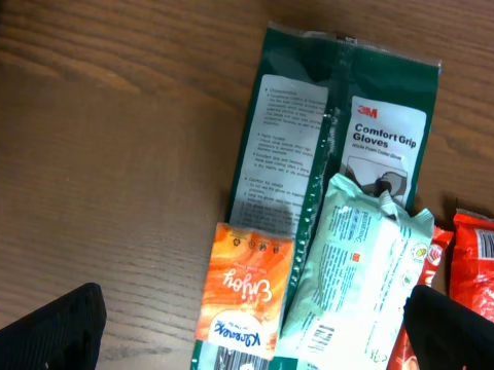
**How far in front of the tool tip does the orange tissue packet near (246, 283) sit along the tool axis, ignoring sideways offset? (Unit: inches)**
3.3 inches.

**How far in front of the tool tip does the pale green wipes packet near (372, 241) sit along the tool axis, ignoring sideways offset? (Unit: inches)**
4.1 inches.

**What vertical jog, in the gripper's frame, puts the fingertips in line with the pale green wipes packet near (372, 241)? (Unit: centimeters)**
Move 5.2 centimeters down.

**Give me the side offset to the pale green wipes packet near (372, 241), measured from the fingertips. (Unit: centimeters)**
Estimate: 7.6 centimeters to the right.

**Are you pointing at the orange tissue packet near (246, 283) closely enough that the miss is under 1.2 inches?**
no

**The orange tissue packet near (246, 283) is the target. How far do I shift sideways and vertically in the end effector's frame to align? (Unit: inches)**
Move 0.1 inches to the left and 2.7 inches down.

